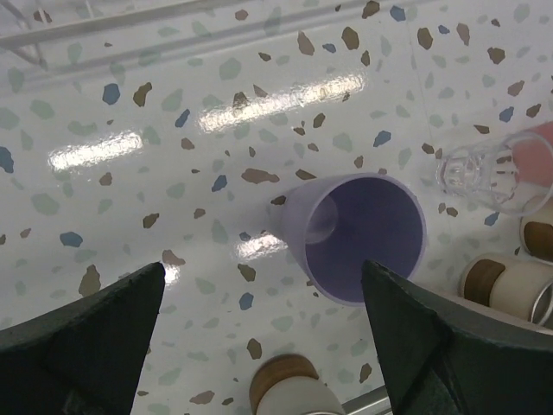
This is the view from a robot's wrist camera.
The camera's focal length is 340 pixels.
Which is nearer in depth, the lavender cup at pixel (359, 238) or the spot at (409, 259)?
Answer:
The spot at (409, 259)
From where the camera stands, is the spot at (81, 97) or the spot at (479, 22) closer?
Answer:
The spot at (81, 97)
Which one is closer up, the spot at (174, 133) or the spot at (533, 102)?
Answer:
The spot at (174, 133)
